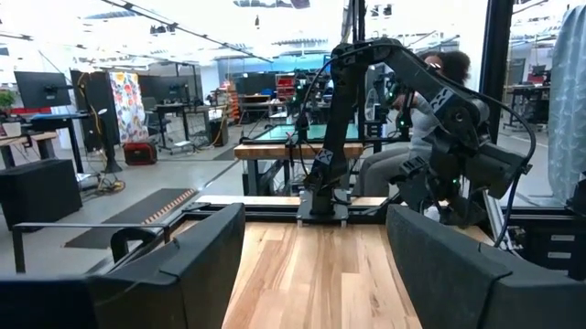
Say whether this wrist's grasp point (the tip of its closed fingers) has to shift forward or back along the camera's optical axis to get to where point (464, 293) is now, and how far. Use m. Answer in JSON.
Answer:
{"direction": "back", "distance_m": 0.043}

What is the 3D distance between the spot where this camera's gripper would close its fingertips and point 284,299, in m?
0.425

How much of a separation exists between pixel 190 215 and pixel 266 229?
0.738ft

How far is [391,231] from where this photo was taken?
10.4 centimetres

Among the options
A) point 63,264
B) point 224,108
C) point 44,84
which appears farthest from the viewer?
point 224,108

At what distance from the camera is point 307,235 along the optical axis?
69.5 cm

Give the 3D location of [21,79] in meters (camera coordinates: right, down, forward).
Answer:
(-2.932, -0.944, 3.151)

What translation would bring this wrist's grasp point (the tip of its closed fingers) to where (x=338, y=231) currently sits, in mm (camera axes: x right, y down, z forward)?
(94, 136, 599)

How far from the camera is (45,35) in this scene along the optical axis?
4.191 metres

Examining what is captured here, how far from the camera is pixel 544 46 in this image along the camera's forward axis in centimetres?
423.4

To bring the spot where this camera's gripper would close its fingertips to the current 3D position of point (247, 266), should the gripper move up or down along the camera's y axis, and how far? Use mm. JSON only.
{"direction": "down", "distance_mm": 177}

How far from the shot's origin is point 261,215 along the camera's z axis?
783 mm

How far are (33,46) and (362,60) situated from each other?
540.2 cm

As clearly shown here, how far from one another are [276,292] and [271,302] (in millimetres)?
24

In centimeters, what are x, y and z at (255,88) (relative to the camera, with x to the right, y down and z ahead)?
(-68.5, -135.5, 509.8)

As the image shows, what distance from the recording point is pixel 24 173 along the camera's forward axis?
2556 mm

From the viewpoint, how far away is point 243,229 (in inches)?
4.09

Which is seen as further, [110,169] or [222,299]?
[110,169]

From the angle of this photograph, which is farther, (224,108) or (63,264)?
(224,108)

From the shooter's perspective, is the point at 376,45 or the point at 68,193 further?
the point at 68,193

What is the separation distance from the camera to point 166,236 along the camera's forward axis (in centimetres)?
69.0

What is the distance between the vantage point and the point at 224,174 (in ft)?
13.012

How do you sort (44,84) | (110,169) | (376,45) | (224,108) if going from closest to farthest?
(376,45) → (44,84) → (110,169) → (224,108)

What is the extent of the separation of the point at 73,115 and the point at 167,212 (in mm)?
1926

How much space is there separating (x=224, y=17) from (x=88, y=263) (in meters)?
4.131

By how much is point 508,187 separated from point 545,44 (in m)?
5.288

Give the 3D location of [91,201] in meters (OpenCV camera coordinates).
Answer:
(-2.242, 0.382, 3.234)
